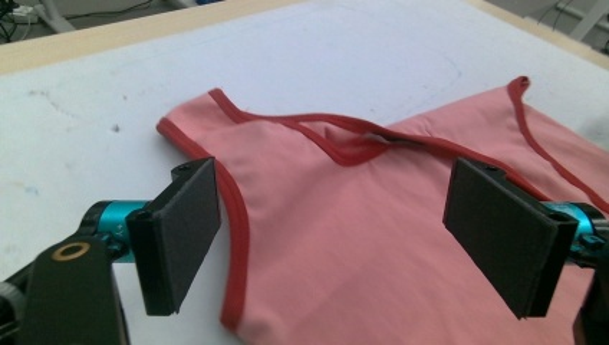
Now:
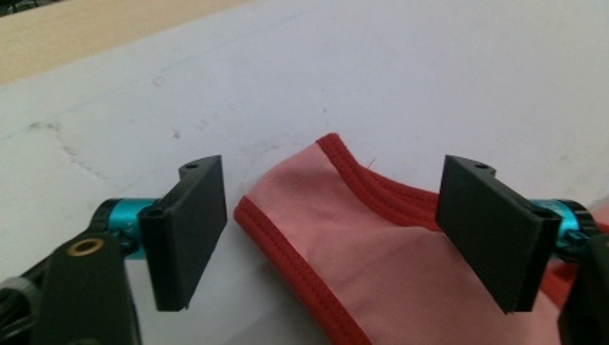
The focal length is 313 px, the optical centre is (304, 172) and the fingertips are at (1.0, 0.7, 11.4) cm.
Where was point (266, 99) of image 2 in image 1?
[184, 81]
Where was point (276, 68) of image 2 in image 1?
[192, 66]
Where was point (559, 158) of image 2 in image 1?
[368, 110]
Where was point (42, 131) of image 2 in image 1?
[37, 96]
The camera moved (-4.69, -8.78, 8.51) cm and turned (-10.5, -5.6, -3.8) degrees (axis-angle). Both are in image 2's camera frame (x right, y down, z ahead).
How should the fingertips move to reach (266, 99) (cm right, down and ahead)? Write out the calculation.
Same point in image 1: (184, 81)
Lens distortion: small
With the camera's turn undone = (184, 81) rotated by (10.5, 5.6, 3.8) degrees = (219, 11)
Shift in y = 11 − 99 = -88 px
Pixels from centre = 11 − 172 = -161 px
Depth = (focal length × move down − pixels from centre × move ahead) / shift = (313 × (-8.78) − (-161) × 8.51) / (-88) = (-2748.14 − (-1370.11)) / (-88) = -1378.03 / (-88) = 15.7 cm
Right of the camera = (x − centre x) × depth / focal length = (266 − 304) × 15.7 / 313 = -1.9 cm
Down from the camera = (y − centre y) × depth / focal length = (99 − 172) × 15.7 / 313 = -3.7 cm
From the fingertips = (right, down, depth) − fingertips = (-1.9, -3.7, 15.7) − (1.0, 0.7, 11.4) = (-2.9, -4.4, 4.3) cm
Between the fingers? no
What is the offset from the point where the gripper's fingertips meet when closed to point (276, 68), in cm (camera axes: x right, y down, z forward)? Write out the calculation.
Same point in image 1: (192, 66)
Lens distortion: small
With the camera's turn undone = (192, 66) rotated by (10.5, 5.6, 3.8) degrees = (227, -5)
Shift in y = -5 − 68 = -73 px
Pixels from centre = -5 − 172 = -177 px
Depth = (focal length × move down − pixels from centre × move ahead) / shift = (313 × (-8.78) − (-177) × 8.51) / (-73) = (-2748.14 − (-1506.27)) / (-73) = -1241.87 / (-73) = 17.0 cm
Right of the camera = (x − centre x) × depth / focal length = (276 − 304) × 17.0 / 313 = -1.5 cm
Down from the camera = (y − centre y) × depth / focal length = (68 − 172) × 17.0 / 313 = -5.6 cm
From the fingertips = (right, down, depth) − fingertips = (-1.5, -5.6, 17.0) − (1.0, 0.7, 11.4) = (-2.5, -6.3, 5.6) cm
Between the fingers? no
